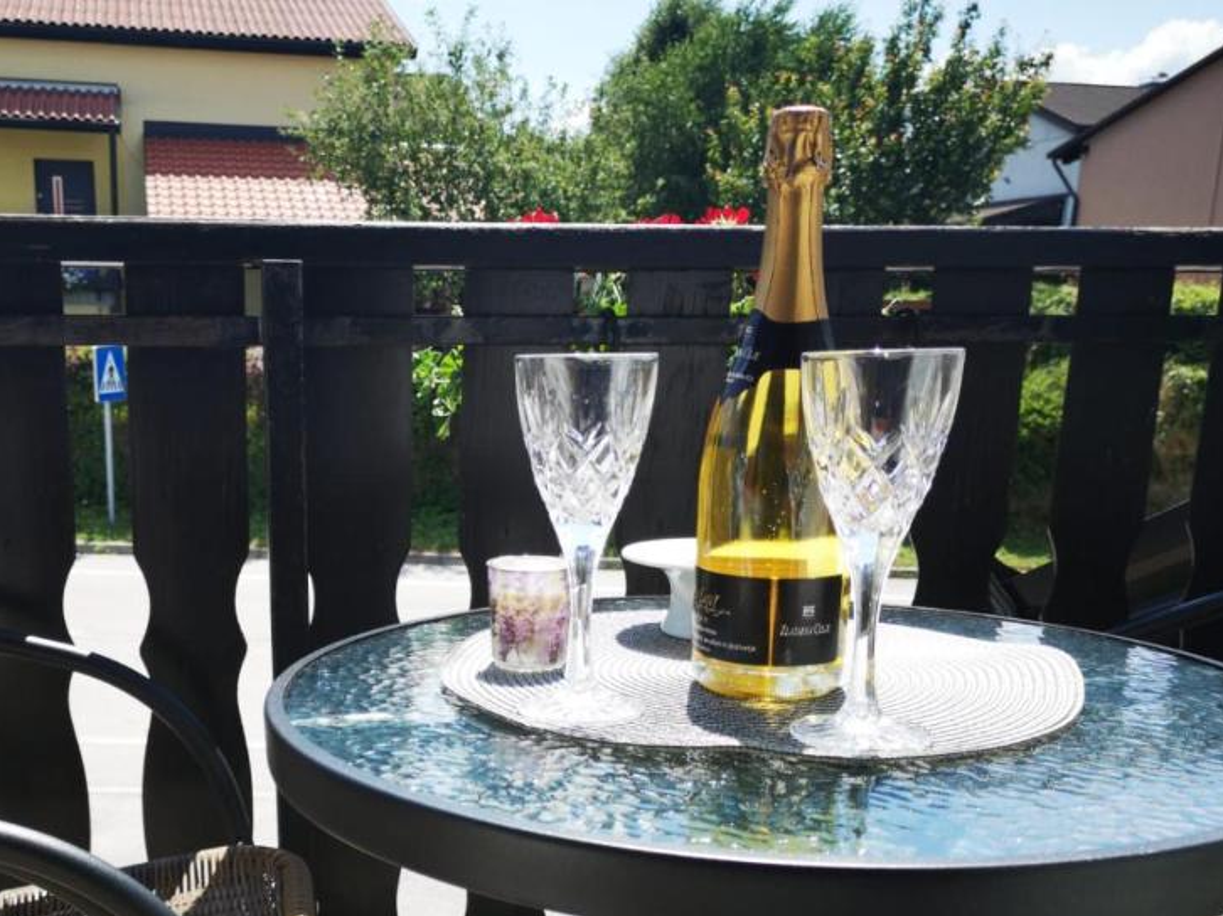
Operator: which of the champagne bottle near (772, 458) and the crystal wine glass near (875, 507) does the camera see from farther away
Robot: the champagne bottle
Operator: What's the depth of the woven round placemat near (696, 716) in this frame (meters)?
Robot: about 1.085 meters
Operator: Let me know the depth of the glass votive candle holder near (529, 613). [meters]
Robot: about 1.173 meters
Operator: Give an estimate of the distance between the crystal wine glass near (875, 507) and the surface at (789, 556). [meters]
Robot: about 0.192 meters
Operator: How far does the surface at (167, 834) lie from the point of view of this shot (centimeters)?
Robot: about 159.9 centimeters
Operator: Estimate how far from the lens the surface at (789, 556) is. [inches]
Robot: about 46.9 inches
